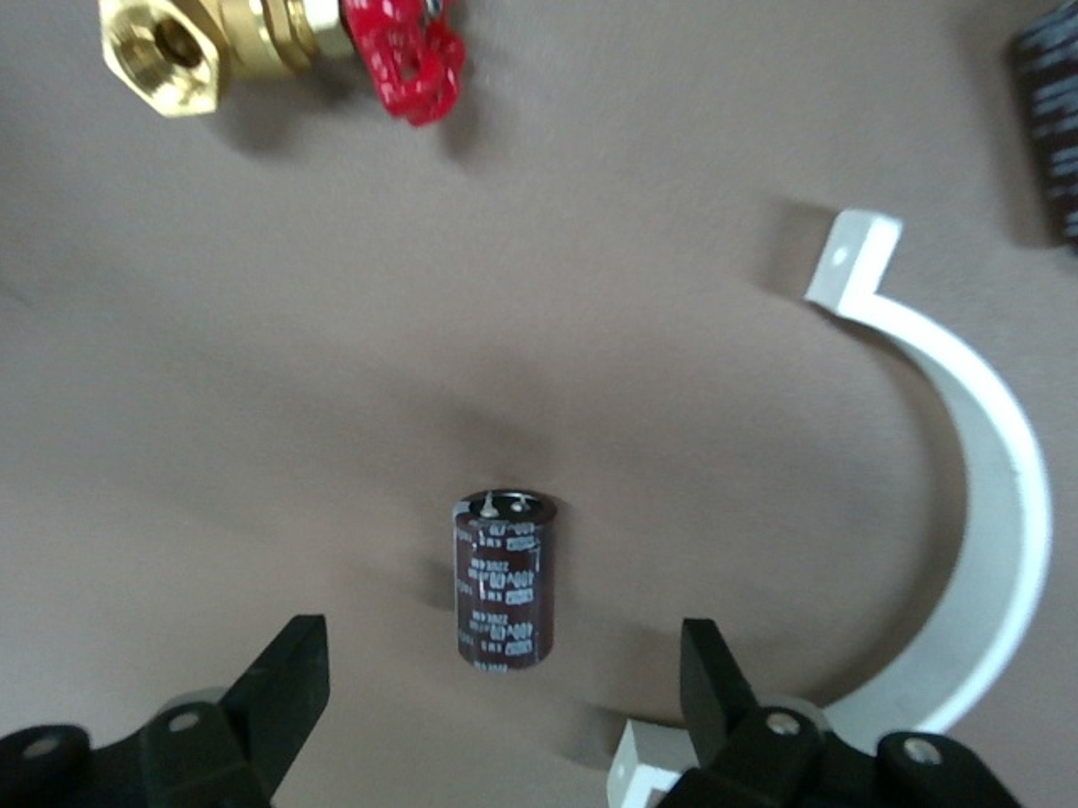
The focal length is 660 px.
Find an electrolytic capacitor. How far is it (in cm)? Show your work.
Location: (506, 581)
Opposite edges: (505, 490), (505, 670)
Span in the image = 670 - 490 = 180 px
Actual span: about 5.2 cm
Depth = focal length * actual span / span in the image = 660 * 5.2 / 180 = 19.1 cm
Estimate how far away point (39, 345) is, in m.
0.20
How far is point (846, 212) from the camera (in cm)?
17.5
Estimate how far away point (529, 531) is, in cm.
18.4
